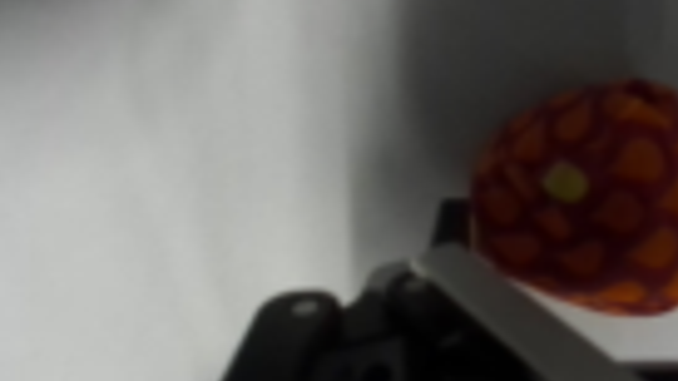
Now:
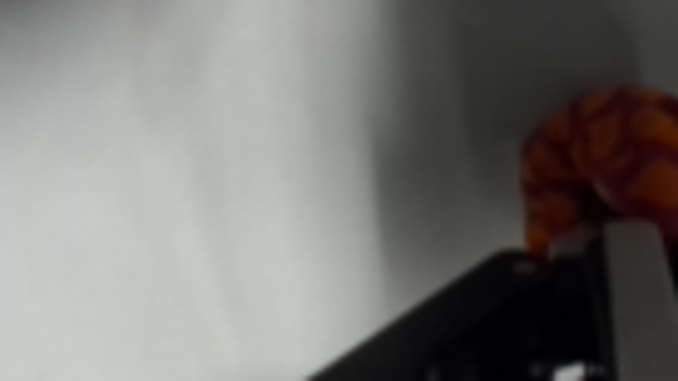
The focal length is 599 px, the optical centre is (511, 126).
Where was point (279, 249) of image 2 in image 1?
[277, 240]
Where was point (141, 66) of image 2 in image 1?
[148, 56]
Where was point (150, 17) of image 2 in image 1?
[161, 8]
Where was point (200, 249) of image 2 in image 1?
[199, 238]
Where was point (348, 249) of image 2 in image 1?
[345, 242]
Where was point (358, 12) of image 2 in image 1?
[365, 10]
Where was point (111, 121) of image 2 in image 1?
[116, 108]
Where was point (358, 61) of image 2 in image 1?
[363, 58]
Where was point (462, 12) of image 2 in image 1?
[466, 14]
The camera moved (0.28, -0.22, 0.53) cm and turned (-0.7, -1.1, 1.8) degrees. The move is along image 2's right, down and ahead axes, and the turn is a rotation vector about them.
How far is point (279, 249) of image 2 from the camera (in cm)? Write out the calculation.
Match in image 1: (277, 240)
Lens distortion: small
With the camera's turn undone = (277, 240) rotated by (0.7, 1.1, -1.8) degrees = (294, 239)
Disparity in x = 294 - 279 = 15 px
Pixels from centre = 294 - 511 = -217 px
Depth = (focal length * move right - pixels from centre * move ahead) / disparity = (599 * 0.28 - (-217) * 0.53) / 15 = (167.72 - (-115.01)) / 15 = 282.73 / 15 = 18.8 cm
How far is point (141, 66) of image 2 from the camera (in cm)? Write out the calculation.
Match in image 1: (148, 56)
Lens distortion: small
With the camera's turn undone = (148, 56) rotated by (0.7, 1.1, -1.8) degrees = (161, 61)
Disparity in x = 161 - 141 = 20 px
Pixels from centre = 161 - 511 = -350 px
Depth = (focal length * move right - pixels from centre * move ahead) / disparity = (599 * 0.28 - (-350) * 0.53) / 20 = (167.72 - (-185.5)) / 20 = 353.22 / 20 = 17.7 cm
